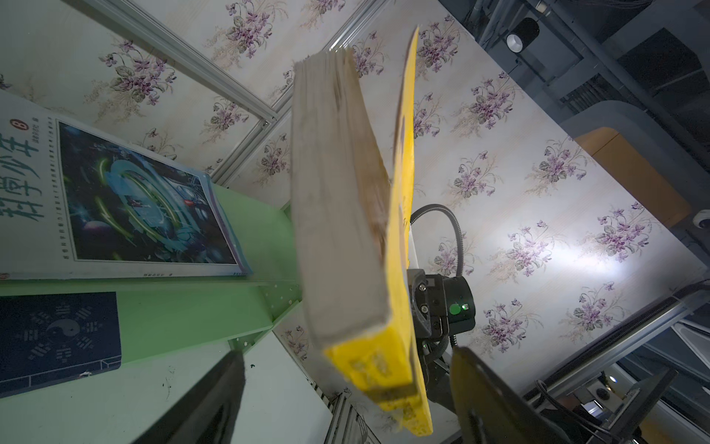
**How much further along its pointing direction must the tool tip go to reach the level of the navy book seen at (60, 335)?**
11.8 cm

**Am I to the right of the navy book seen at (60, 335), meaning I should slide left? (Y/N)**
Y

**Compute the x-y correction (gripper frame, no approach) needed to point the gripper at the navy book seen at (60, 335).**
left by 29.1 cm; down by 12.4 cm

